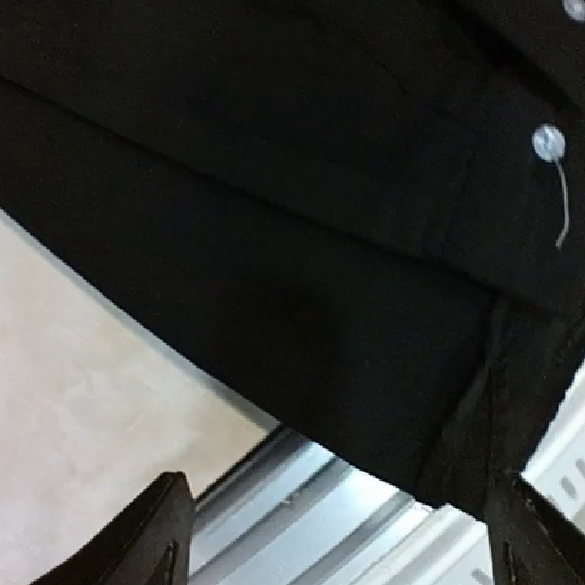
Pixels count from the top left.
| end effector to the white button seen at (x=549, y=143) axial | 0.087 m. |
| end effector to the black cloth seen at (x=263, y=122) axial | 0.076 m. |
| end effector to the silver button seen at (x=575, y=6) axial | 0.125 m. |
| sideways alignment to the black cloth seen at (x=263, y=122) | 0.022 m to the left. |
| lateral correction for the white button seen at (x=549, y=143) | Right. |
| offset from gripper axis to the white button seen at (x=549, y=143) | 0.069 m to the right / 0.056 m up. |
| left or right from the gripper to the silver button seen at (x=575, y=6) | Right. |
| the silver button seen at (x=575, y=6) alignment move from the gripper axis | 0.093 m to the right / 0.107 m up. |
